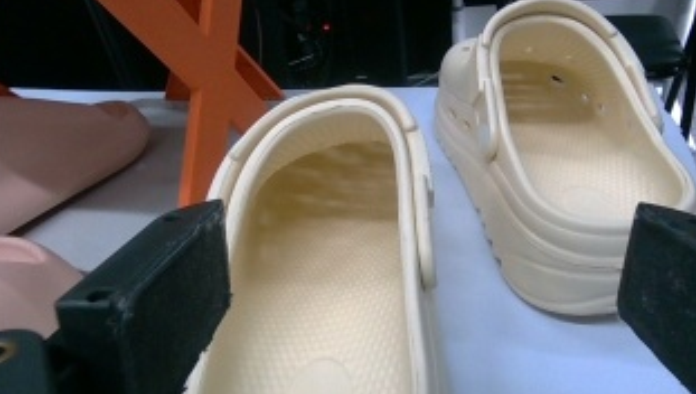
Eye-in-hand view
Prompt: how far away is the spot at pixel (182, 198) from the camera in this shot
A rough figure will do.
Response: Approximately 0.29m

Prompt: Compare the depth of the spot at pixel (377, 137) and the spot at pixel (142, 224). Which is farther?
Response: The spot at pixel (142, 224)

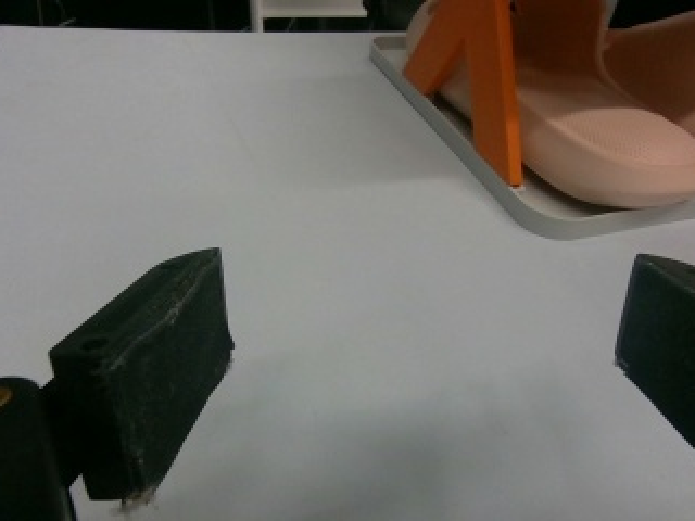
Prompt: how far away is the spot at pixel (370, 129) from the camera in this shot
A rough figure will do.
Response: Approximately 0.29m

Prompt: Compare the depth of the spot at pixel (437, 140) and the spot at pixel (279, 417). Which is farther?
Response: The spot at pixel (437, 140)

